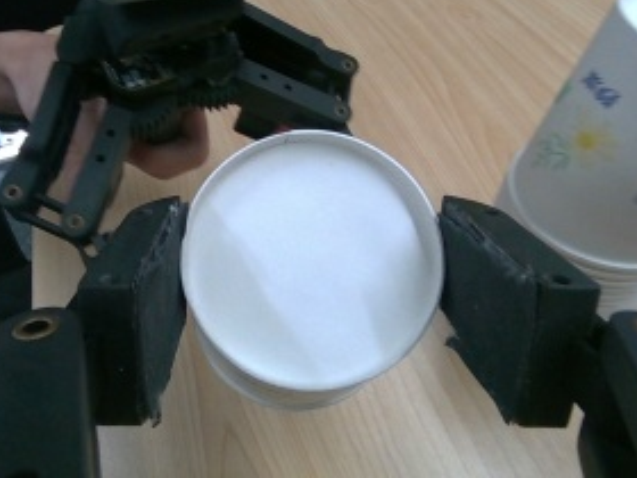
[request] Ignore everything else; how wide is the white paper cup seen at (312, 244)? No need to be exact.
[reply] 5 cm
